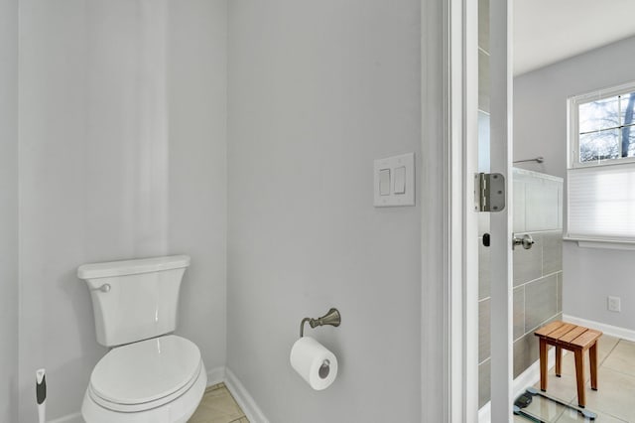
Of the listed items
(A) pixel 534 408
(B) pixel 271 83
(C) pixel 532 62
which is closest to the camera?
(B) pixel 271 83

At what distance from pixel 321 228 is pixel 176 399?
78 centimetres

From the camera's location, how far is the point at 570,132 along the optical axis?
2.73m

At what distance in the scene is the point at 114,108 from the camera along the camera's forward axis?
4.83 ft

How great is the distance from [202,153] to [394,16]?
1.33m

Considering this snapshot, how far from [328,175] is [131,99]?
1239mm

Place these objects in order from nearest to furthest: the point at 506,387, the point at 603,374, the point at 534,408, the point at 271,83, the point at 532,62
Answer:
1. the point at 506,387
2. the point at 271,83
3. the point at 534,408
4. the point at 603,374
5. the point at 532,62

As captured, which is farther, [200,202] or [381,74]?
[200,202]

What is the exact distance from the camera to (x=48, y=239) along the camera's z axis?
132 centimetres

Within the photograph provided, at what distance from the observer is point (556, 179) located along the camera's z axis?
1.98 meters

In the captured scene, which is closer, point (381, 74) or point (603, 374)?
point (381, 74)

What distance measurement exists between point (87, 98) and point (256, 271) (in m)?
1.17

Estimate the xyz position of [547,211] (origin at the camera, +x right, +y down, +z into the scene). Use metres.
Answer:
(1.46, 0.00, 1.85)

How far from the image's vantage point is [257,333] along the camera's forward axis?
1.42 m

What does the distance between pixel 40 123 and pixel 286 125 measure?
3.69 feet

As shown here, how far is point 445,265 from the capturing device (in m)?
0.62

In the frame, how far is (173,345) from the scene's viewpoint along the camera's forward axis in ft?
4.26

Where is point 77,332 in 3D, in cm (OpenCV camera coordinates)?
(-115, 58, 140)

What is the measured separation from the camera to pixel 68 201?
4.50 ft

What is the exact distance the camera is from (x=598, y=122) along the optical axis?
2566 millimetres

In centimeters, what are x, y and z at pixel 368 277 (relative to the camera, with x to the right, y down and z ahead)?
(14, 18, 80)

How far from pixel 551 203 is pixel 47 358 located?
9.53ft

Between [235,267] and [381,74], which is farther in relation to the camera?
[235,267]
